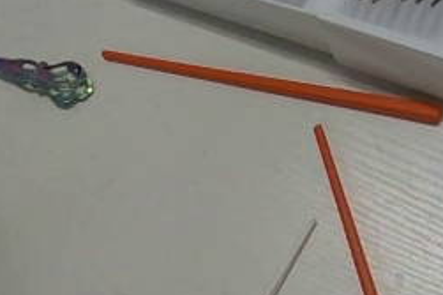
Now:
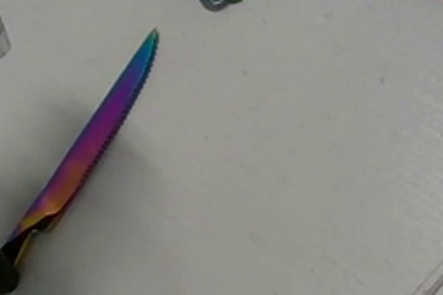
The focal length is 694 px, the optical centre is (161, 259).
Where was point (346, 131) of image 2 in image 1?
[182, 196]
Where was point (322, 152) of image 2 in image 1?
[164, 215]
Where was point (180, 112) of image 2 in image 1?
[45, 194]
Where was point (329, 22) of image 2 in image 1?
[158, 111]
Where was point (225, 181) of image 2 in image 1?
[88, 247]
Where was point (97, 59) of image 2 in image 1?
out of view
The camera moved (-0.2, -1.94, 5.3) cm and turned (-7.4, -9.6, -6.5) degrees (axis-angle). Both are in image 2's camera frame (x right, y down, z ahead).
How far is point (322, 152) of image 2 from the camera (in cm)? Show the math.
In image 1: (164, 215)
Lens distortion: small
Without the rotation = (164, 215) rotated by (7.4, 9.6, 6.5) degrees = (293, 130)
Parallax in x = 293 − 322 = -29 px
Pixels from centre = 293 − 161 = 132 px
Depth = (focal length × move right − pixels from centre × move ahead) / parallax = (694 × (-0.2) − 132 × 5.3) / (-29) = (-138.8 − 699.6) / (-29) = -838.4 / (-29) = 28.9 cm
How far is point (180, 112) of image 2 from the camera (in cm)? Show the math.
In image 1: (45, 194)
Lens distortion: small
Without the rotation = (45, 194) rotated by (7.4, 9.6, 6.5) degrees = (174, 97)
Parallax in y = 97 − 112 = -15 px
Pixels from centre = 97 − 259 = -162 px
Depth = (focal length × move down − pixels from centre × move ahead) / parallax = (694 × (-1.94) − (-162) × 5.3) / (-15) = (-1346.36 − (-858.6)) / (-15) = -487.76 / (-15) = 32.5 cm
